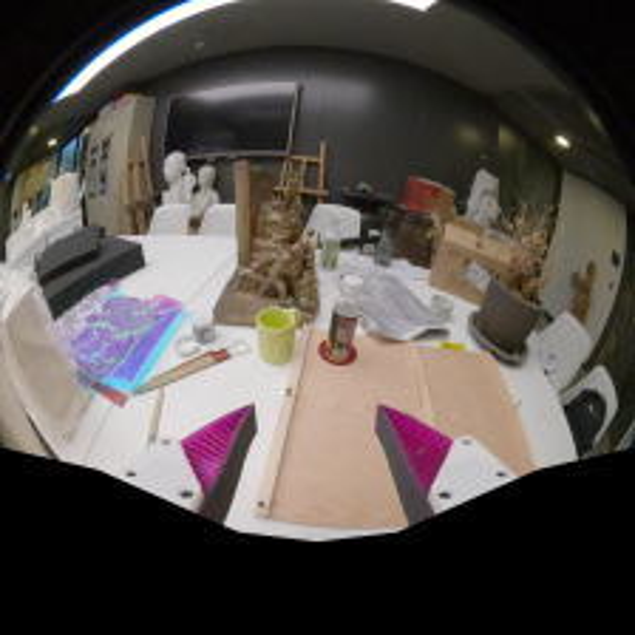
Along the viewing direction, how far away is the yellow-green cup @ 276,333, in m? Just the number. 0.47
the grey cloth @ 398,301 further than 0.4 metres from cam yes
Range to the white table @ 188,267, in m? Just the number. 0.84
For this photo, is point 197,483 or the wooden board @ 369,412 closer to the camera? point 197,483
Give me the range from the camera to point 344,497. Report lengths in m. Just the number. 0.30
